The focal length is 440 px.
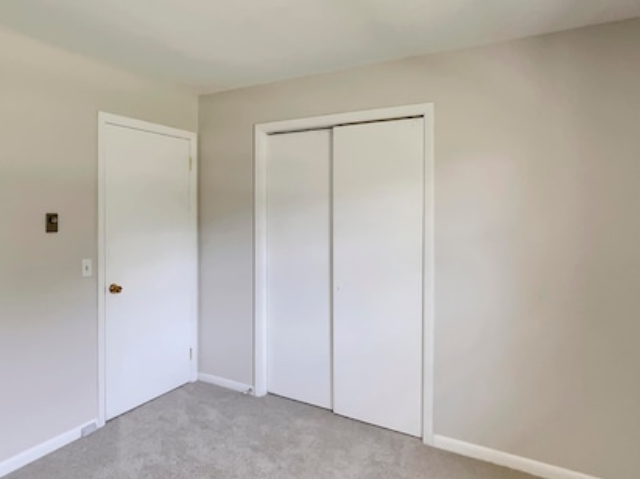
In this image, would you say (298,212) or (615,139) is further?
(298,212)

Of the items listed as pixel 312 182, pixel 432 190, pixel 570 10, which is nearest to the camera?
pixel 570 10

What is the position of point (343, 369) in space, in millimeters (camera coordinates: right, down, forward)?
(148, 914, 3038)

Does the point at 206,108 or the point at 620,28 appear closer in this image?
the point at 620,28

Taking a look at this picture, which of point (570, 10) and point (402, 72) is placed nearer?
point (570, 10)

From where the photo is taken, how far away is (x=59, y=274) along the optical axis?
2.49 m

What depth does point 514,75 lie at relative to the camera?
8.39ft

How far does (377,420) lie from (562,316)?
129 cm

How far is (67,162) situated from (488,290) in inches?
101

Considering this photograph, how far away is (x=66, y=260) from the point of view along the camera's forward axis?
8.31 feet

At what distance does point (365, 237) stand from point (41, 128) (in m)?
2.03

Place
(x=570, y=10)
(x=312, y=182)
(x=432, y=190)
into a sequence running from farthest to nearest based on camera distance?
(x=312, y=182), (x=432, y=190), (x=570, y=10)

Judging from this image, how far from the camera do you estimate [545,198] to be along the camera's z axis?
245 cm

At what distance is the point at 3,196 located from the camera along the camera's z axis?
221 centimetres

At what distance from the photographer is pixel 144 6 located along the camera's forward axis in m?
2.07

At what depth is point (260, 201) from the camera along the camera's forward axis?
3.34 metres

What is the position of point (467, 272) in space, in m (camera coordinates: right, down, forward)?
(0.83, 0.21, 2.63)

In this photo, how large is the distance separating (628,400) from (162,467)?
241 cm

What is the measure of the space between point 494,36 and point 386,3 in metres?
0.72

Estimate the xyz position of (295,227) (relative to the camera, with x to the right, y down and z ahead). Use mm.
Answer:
(-201, -73, 3263)

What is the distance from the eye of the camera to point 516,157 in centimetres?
253

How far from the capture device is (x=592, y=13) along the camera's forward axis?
7.48ft

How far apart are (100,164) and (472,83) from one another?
2271 mm
